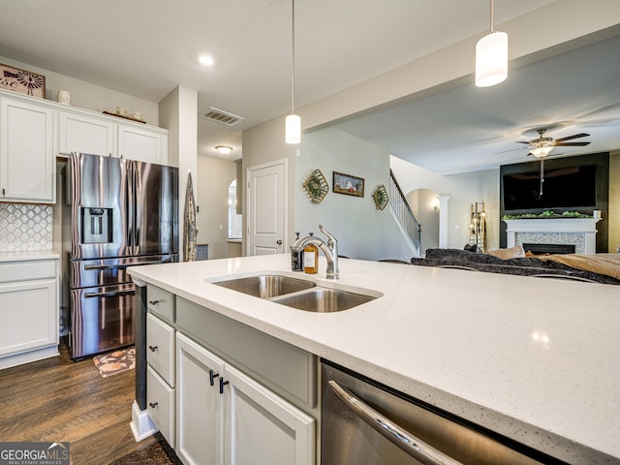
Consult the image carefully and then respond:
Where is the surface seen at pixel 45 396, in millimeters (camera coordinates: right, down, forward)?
(-1801, 1116, 1932)

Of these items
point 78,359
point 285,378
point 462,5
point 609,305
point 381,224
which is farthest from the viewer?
point 381,224

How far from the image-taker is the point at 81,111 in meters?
2.77

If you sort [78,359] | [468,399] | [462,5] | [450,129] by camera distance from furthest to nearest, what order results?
1. [450,129]
2. [78,359]
3. [462,5]
4. [468,399]

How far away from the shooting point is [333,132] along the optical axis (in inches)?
178

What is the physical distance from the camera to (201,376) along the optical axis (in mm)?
1108

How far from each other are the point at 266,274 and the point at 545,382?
4.45 ft

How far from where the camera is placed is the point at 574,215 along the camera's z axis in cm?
613

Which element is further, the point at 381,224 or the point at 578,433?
the point at 381,224

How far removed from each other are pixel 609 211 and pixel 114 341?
8888 millimetres

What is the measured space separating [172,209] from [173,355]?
2.04 m

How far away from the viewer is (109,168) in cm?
258

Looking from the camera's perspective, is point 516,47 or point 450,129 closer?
point 516,47

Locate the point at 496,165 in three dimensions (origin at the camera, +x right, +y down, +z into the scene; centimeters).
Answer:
(468, -169, 713)

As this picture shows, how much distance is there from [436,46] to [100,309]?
3790mm

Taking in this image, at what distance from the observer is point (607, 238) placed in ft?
19.5

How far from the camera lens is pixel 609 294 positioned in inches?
42.9

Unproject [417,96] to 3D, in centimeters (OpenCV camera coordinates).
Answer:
(105, -133, 278)

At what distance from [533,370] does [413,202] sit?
367 inches

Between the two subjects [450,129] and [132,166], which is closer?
[132,166]

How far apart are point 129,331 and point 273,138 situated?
9.91ft

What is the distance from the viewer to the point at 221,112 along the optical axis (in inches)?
156

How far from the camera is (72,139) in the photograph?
2.74 meters
